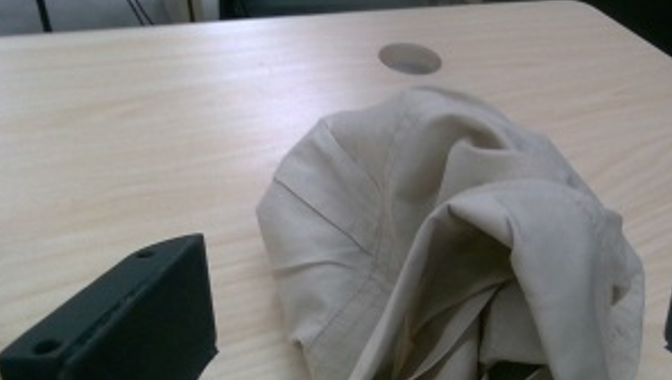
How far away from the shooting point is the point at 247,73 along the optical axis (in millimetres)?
353

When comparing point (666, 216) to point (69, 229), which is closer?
point (69, 229)

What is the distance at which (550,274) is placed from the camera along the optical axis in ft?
0.307

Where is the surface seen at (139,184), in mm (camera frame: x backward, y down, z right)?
(-266, -2, -100)

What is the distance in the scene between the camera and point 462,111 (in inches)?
5.06

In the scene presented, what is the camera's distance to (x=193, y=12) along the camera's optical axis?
57.87 inches

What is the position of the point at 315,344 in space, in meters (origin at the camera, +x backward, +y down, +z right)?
(-0.167, 0.053, -0.007)

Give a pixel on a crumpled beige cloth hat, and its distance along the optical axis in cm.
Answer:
[453, 288], 11.7 cm

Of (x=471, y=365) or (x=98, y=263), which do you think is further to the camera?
(x=98, y=263)

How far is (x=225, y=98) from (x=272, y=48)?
0.074m

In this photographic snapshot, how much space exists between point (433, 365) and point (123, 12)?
1.770m

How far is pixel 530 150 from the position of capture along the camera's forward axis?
0.411 ft

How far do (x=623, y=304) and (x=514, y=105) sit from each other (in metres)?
0.212

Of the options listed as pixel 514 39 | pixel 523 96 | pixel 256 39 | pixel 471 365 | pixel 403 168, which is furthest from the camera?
pixel 514 39

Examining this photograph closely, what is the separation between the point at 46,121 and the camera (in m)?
0.301

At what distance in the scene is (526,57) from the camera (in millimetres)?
402

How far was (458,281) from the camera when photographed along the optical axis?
116mm

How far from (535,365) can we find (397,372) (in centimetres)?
3.6
